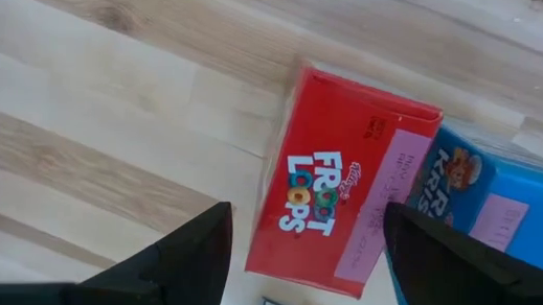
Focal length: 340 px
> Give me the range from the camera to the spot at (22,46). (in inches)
9.5
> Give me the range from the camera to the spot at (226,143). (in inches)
9.3
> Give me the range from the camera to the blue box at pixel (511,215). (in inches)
3.7
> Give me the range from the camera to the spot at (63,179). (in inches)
10.6
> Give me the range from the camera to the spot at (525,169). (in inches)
3.8
